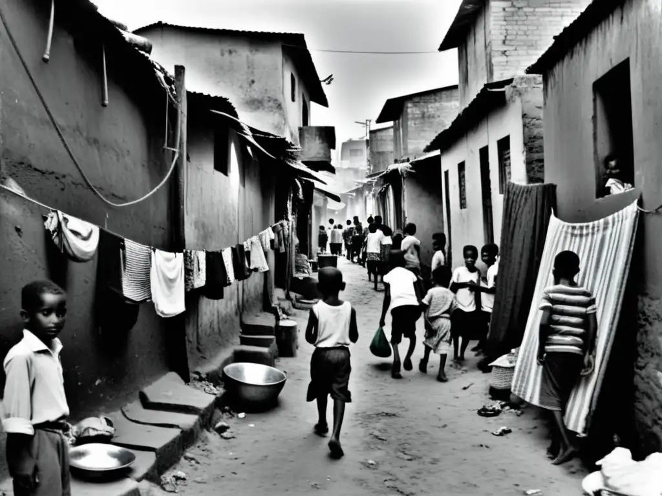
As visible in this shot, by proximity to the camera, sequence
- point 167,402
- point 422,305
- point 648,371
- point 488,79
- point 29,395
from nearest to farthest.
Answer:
point 29,395 → point 648,371 → point 167,402 → point 422,305 → point 488,79

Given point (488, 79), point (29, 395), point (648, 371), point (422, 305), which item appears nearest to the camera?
point (29, 395)

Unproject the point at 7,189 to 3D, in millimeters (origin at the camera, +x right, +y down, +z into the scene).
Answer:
(-1977, -357, 3617)

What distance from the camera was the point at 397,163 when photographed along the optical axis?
21.4 m

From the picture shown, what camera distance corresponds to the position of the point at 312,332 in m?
5.80

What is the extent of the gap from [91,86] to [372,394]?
202 inches

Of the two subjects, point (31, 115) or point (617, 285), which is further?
point (617, 285)

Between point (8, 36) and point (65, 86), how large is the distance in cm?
82

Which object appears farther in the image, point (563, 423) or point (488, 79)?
point (488, 79)

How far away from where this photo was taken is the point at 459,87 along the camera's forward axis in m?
18.0

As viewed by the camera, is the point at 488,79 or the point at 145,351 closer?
the point at 145,351

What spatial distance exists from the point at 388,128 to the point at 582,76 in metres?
28.4

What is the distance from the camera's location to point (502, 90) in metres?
10.4

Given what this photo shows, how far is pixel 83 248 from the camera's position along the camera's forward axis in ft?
13.5

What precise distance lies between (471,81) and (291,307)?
26.2ft

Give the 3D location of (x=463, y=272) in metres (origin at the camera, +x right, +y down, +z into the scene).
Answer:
(1.93, 0.35, 8.66)

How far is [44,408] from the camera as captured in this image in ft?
9.07

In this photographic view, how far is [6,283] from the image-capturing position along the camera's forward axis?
373 cm

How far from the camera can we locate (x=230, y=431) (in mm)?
6477

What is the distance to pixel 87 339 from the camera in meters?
4.88

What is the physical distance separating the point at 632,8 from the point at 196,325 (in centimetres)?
589

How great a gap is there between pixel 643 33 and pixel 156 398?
18.7 feet

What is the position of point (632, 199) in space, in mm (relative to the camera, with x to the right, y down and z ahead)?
(2757, -440, 5414)
